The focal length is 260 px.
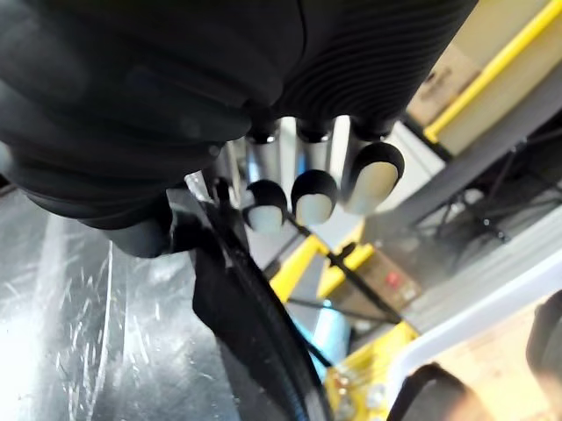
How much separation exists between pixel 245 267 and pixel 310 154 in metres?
0.054

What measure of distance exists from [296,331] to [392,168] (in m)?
0.075

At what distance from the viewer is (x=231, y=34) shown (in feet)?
0.158

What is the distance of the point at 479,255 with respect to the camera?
124.2 cm

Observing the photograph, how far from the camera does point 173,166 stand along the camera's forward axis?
66 mm

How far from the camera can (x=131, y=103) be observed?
49mm

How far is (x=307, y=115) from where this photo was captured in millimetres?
92

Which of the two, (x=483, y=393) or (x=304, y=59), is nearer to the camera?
(x=304, y=59)

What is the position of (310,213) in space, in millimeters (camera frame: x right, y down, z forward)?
(16, -4, 117)

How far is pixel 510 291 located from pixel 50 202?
1.612 feet

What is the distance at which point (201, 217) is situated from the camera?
4.44 inches

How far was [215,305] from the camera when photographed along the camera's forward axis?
0.105 metres

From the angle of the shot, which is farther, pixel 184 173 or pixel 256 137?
pixel 256 137

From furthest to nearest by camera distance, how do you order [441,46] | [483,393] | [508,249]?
[508,249]
[483,393]
[441,46]

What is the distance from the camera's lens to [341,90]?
78mm

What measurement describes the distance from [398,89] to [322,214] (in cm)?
5.7

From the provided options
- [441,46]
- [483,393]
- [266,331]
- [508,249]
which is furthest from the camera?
[508,249]

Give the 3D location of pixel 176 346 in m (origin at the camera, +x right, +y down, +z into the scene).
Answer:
(-0.062, 0.079, 0.170)

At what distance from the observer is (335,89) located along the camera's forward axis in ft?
0.256

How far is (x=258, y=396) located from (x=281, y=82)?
0.122 meters

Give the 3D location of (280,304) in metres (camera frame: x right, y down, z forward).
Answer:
(0.002, 0.033, 0.107)

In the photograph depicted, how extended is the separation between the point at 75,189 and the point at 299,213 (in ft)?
0.262
